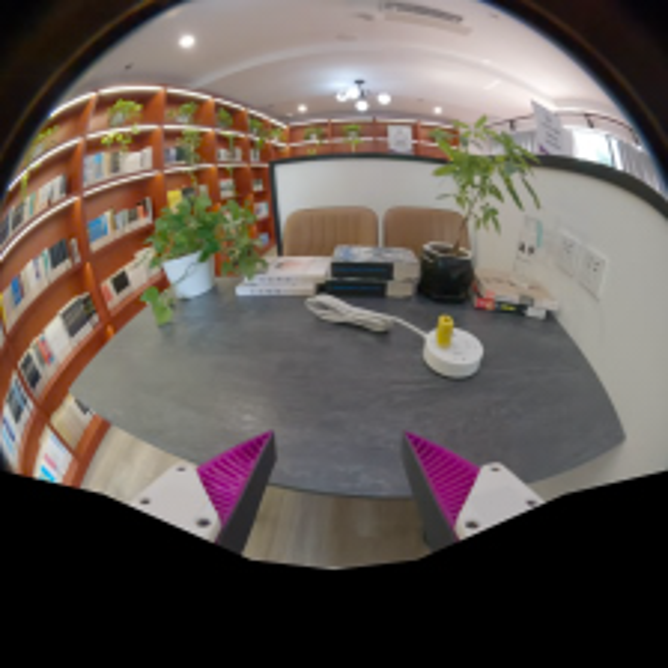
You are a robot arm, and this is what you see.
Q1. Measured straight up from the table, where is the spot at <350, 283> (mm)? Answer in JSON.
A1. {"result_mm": 35}

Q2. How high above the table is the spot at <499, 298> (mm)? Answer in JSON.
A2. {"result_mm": 35}

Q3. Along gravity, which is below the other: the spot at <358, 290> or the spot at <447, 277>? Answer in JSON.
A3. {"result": "spot at <358, 290>"}

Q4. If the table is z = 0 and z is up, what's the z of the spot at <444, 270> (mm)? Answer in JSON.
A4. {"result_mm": 85}

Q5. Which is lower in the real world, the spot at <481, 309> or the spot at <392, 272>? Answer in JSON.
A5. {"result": "spot at <481, 309>"}

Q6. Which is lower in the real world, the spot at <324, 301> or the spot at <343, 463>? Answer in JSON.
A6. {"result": "spot at <343, 463>"}

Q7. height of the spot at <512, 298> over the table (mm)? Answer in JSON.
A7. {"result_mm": 40}

